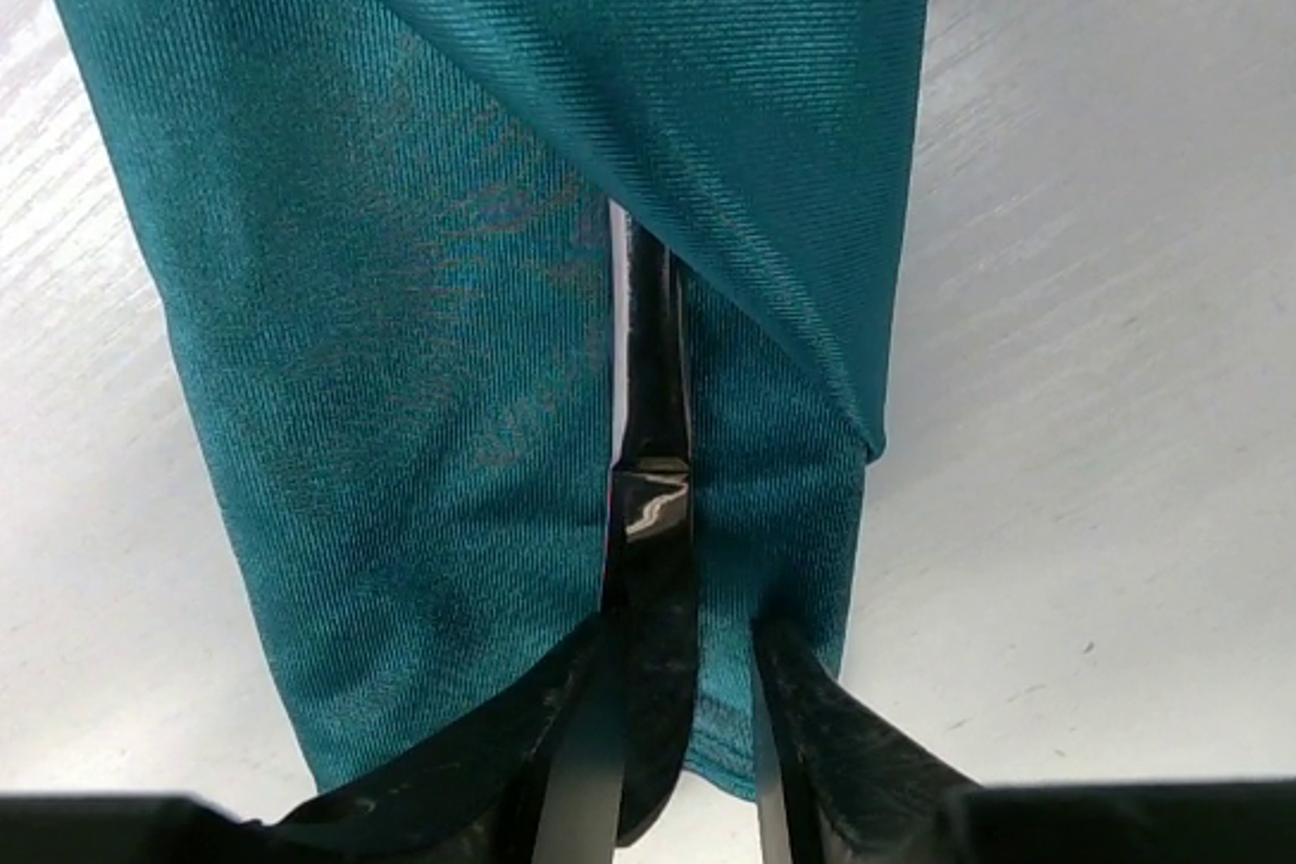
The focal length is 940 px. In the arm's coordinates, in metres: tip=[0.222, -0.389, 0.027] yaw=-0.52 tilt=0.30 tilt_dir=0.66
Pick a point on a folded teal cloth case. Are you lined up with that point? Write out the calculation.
Folded teal cloth case: pixel (382, 374)
Where the gripper would land: (687, 629)
Offset right in the image ≈ -0.040 m
Offset up in the image ≈ 0.045 m
Image right, in the arm's axes = (cos(yaw), sin(yaw)) = (cos(-0.52), sin(-0.52)) = (0.868, -0.497)
Image up, in the arm's axes = (-sin(yaw), cos(yaw)) = (0.497, 0.868)
Move = offset right × image right + offset up × image up = -0.040 × (0.868, -0.497) + 0.045 × (0.497, 0.868) = (-0.012, 0.059) m
New position = tip + move = (0.222, -0.389) + (-0.012, 0.059) = (0.210, -0.330) m
Length of the move = √((-0.012)² + 0.059²) = 0.060 m
Lined up (within 0.02 m)? 0.060 ≥ 0.02, so no
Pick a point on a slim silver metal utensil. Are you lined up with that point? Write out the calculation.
Slim silver metal utensil: pixel (651, 505)
Where the gripper would land: (687, 629)
Offset right in the image ≈ -0.004 m
Offset up in the image ≈ 0.022 m
Image right, in the arm's axes = (cos(yaw), sin(yaw)) = (cos(-0.52), sin(-0.52)) = (0.868, -0.497)
Image up, in the arm's axes = (-sin(yaw), cos(yaw)) = (0.497, 0.868)
Move = offset right × image right + offset up × image up = -0.004 × (0.868, -0.497) + 0.022 × (0.497, 0.868) = (0.007, 0.021) m
New position = tip + move = (0.222, -0.389) + (0.007, 0.021) = (0.229, -0.368) m
Length of the move = √(0.007² + 0.021²) = 0.022 m
Lined up (within 0.02 m)? 0.022 ≥ 0.02, so no
